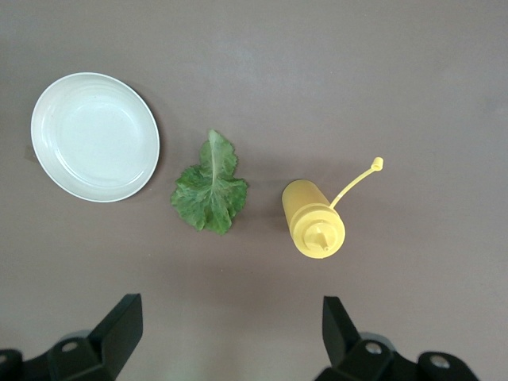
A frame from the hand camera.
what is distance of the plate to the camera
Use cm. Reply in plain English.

Its depth is about 48.9 centimeters.

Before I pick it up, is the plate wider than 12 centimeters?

yep

